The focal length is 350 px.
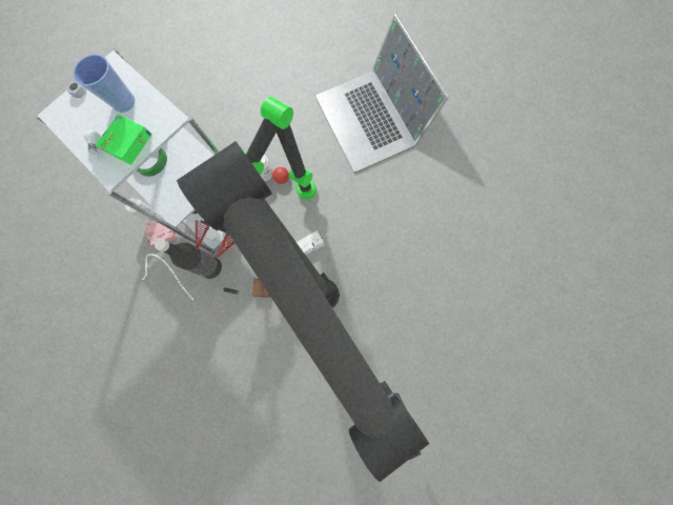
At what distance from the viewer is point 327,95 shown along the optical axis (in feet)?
4.284

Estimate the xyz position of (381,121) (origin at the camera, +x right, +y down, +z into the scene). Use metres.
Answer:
(0.162, -0.474, 1.257)

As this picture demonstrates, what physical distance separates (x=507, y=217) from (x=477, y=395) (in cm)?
56.7

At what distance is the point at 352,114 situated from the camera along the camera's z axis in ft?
4.185

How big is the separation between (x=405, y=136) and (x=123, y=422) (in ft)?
4.345

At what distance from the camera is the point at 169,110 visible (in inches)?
29.88

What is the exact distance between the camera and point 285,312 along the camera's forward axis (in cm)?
43.6

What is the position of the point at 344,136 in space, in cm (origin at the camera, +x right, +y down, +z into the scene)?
(2.9, -42.1, 125.6)

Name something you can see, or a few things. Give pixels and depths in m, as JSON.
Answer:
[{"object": "cup", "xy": [106, 85], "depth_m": 0.691}, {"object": "laptop", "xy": [385, 102], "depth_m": 1.275}, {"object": "bottle", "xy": [190, 258], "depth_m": 0.996}, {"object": "box", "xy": [124, 139], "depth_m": 0.715}]

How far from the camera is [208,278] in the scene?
1.173 meters

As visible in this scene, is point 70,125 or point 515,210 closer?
point 70,125

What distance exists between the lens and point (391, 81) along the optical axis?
123.1cm

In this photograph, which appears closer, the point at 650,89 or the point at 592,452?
the point at 592,452

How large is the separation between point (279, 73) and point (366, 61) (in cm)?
34.4

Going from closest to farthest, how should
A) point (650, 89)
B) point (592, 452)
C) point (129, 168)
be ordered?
point (129, 168) < point (592, 452) < point (650, 89)

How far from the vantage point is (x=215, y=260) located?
1143 mm

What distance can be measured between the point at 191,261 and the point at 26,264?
29.60 inches

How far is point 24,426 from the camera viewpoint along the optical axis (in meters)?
1.116
